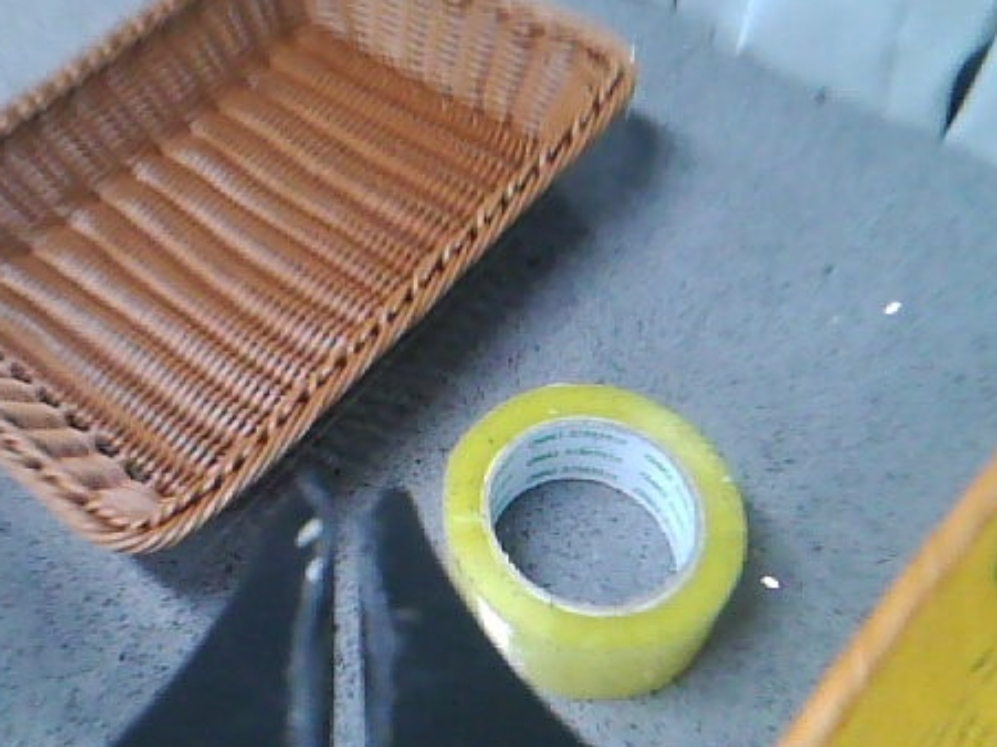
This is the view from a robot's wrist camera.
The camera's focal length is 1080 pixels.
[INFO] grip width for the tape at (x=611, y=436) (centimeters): 10.6
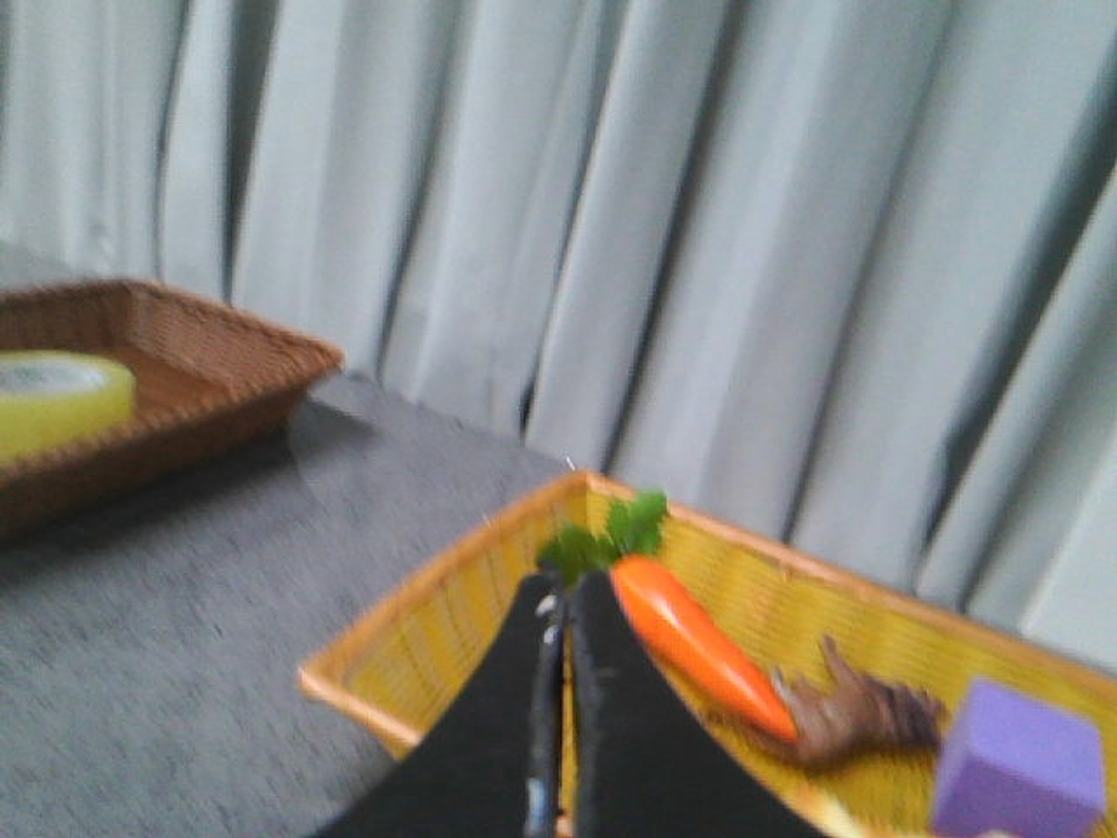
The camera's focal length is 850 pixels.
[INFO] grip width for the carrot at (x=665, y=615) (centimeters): 3.1
